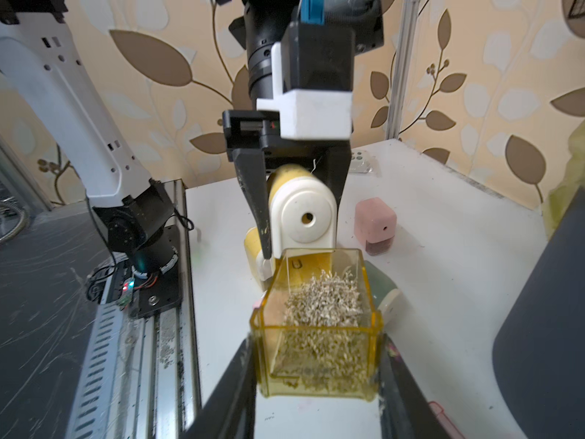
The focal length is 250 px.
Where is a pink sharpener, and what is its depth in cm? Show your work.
Pixel: (375, 217)
Endpoints: (354, 226), (395, 226)
Size in the image = 395 − 354 = 41 px
Physical size ≈ 7.4 cm
Depth = focal length × physical size / size in the image = 250 × 7.4 / 41 = 45.1 cm
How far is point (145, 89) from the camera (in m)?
0.563
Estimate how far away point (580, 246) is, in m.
0.188
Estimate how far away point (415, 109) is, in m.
0.785
